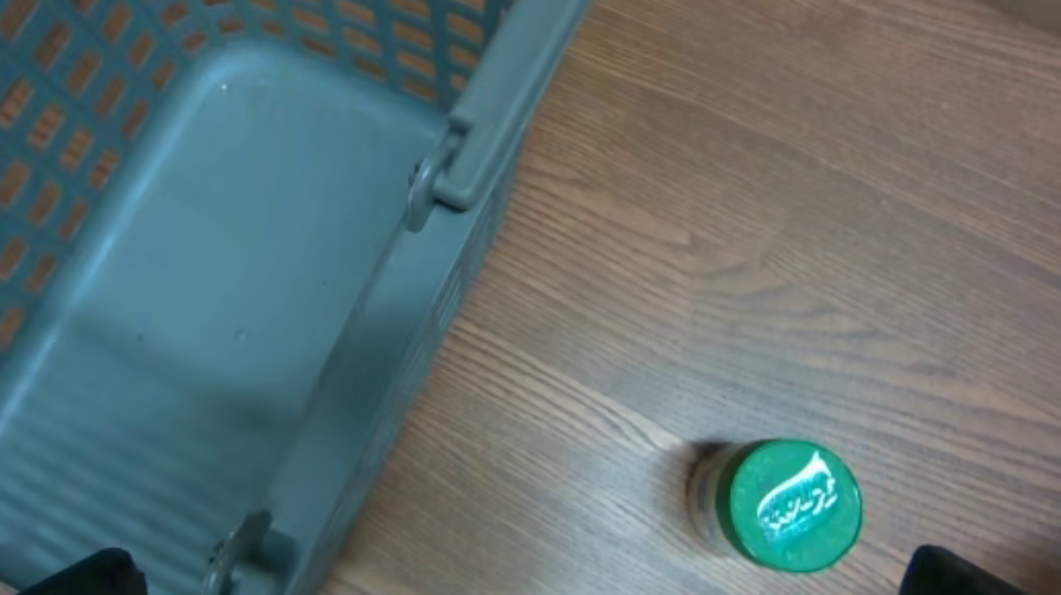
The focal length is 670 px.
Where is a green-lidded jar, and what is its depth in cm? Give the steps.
Pixel: (772, 487)
Endpoints: (776, 440), (776, 569)
Span in pixels = 569 − 440 = 129 px
True span ≈ 6.2 cm
Depth = focal length × true span / span in pixels = 670 × 6.2 / 129 = 32.2 cm
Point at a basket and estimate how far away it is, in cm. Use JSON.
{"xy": [175, 169], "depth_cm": 44.2}
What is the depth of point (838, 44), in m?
0.46
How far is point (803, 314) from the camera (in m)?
0.43
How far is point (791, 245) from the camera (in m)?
0.44
